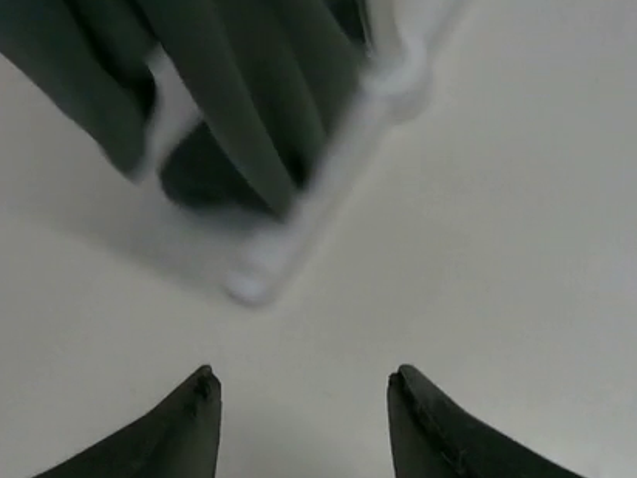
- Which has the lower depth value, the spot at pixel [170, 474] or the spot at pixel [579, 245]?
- The spot at pixel [170, 474].
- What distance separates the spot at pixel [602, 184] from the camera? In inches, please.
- 14.4 in.
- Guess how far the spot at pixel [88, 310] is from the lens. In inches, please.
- 15.7 in.
